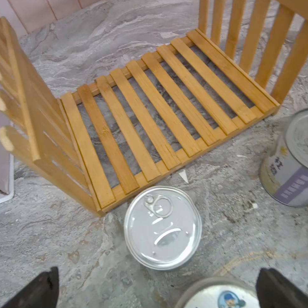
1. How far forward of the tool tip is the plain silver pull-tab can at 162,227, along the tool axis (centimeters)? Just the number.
9.3
